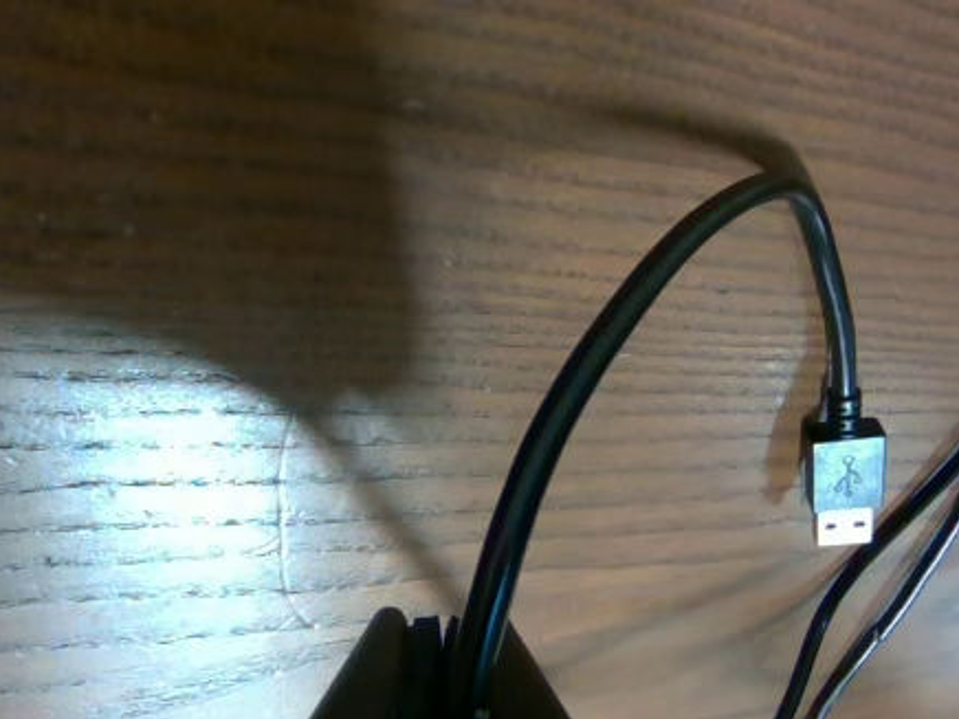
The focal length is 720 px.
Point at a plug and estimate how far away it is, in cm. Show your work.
Pixel: (845, 438)
Edges: (803, 473), (885, 473)
Apparent span = 885 - 803 = 82 px
Real span ≈ 1.9 cm
Depth = focal length * real span / apparent span = 720 * 1.9 / 82 = 16.7 cm
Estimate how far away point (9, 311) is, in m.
0.081
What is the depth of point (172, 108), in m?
0.076
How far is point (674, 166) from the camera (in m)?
0.105
